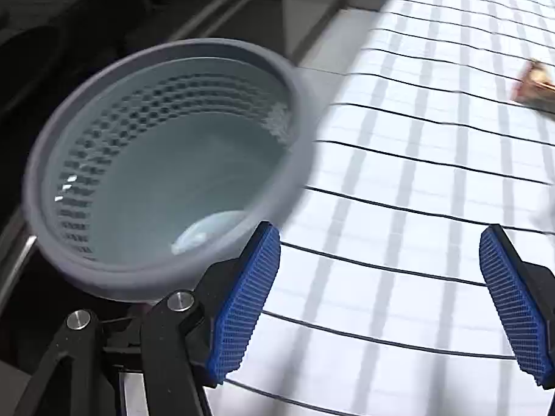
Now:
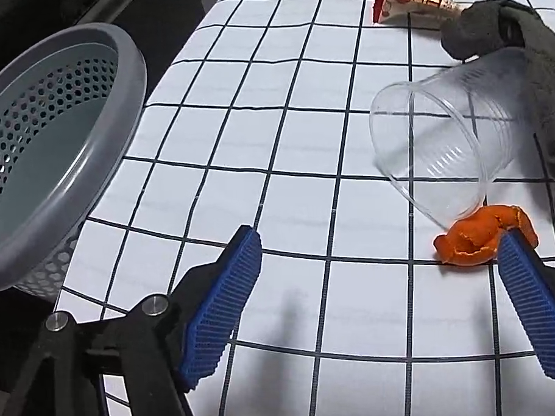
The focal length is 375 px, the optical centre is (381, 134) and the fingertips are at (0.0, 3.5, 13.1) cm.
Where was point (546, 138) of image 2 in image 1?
out of view
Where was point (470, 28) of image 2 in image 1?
out of view
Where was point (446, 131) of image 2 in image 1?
out of view
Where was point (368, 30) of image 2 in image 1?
[510, 107]
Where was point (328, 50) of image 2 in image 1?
[480, 120]
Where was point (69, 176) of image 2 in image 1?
[256, 201]
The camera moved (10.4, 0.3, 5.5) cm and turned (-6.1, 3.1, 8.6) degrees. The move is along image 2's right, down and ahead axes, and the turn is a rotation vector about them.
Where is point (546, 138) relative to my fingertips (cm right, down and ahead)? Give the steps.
Same point in image 1: out of view, so can't triangulate
Depth by eye ≈ 16.3 cm
Right of the camera ≈ 7.7 cm
Down from the camera ≈ 0.2 cm
Offset = (right, down, depth) - fingertips = (7.7, 0.2, 16.3) - (0.0, 3.5, 13.1) = (7.7, -3.3, 3.2) cm
Between the fingers? no
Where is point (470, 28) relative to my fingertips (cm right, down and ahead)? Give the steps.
Same point in image 1: out of view, so can't triangulate
Depth by eye ≈ 21.3 cm
Right of the camera ≈ 5.3 cm
Down from the camera ≈ -6.3 cm
Offset = (right, down, depth) - fingertips = (5.3, -6.3, 21.3) - (0.0, 3.5, 13.1) = (5.3, -9.8, 8.2) cm
Between the fingers? no
